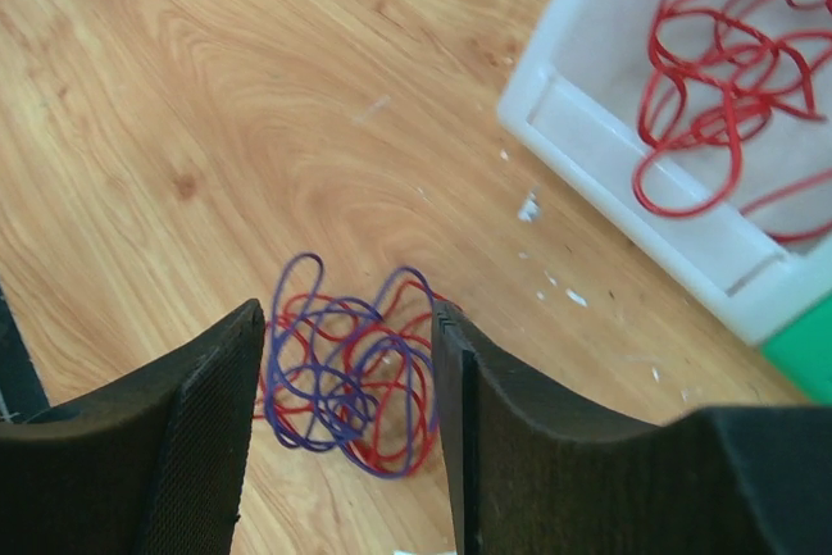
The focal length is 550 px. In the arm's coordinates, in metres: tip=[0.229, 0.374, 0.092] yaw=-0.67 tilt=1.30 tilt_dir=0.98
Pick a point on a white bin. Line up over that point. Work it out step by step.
White bin: pixel (758, 280)
Spot straight below the gripper: (411, 373)
Error right in the image ~ 0.113 m
Error up in the image ~ 0.013 m
Image right, in the arm's axes = (cos(yaw), sin(yaw)) = (cos(-0.67), sin(-0.67)) = (0.784, -0.621)
Image up, in the arm's axes = (-sin(yaw), cos(yaw)) = (0.621, 0.784)
Move = error right * image right + error up * image up = 0.113 * (0.784, -0.621) + 0.013 * (0.621, 0.784) = (0.097, -0.060) m
Target = tip + move = (0.229, 0.374) + (0.097, -0.060) = (0.326, 0.314) m
Distance to move = sqrt(0.097**2 + (-0.060)**2) = 0.114 m
Lined up before moving (within 0.02 m)? 0.114 >= 0.02, so no
